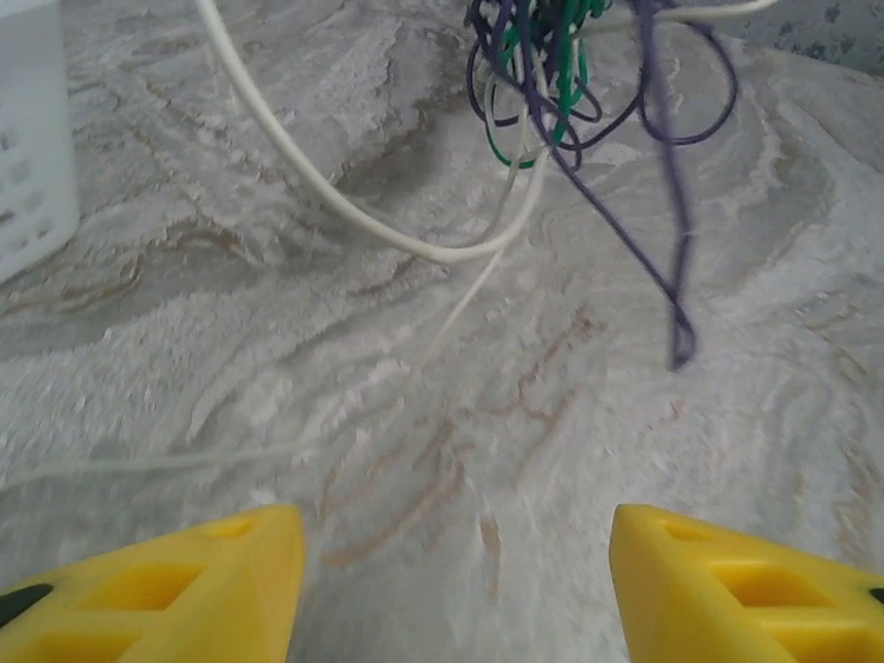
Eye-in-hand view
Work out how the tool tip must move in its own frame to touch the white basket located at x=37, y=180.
For the jaws to reach the white basket, they need to travel 142 mm to the left, 40 mm up and 115 mm forward.

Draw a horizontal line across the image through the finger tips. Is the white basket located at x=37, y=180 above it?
Yes.

